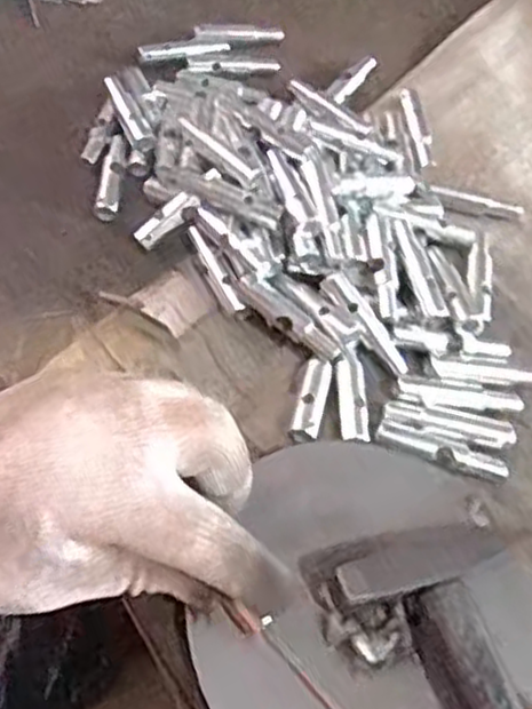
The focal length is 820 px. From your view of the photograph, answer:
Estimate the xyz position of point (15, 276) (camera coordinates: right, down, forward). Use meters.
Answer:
(-0.118, -0.037, 0.375)

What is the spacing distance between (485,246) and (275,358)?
0.397 ft

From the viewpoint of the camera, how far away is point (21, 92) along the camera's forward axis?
427mm

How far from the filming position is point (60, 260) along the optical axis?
1.254 feet

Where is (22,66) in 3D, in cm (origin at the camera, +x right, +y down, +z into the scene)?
(-13.7, -16.2, 43.5)

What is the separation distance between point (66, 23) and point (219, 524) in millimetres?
324

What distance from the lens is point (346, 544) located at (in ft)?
1.092

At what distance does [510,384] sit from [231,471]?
14.7 centimetres

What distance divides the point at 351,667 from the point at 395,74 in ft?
1.015

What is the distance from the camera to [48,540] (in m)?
0.269

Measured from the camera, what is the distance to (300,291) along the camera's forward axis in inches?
14.89

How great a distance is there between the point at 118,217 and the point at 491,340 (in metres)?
0.179

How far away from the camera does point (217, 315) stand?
38.1 centimetres

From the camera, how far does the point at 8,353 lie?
0.358m

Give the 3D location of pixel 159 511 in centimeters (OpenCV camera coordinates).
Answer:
(-3.5, 4.9, 27.1)

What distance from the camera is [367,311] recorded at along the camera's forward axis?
1.243 feet

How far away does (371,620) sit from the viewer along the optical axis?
32.2 centimetres

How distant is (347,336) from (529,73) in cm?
21.6
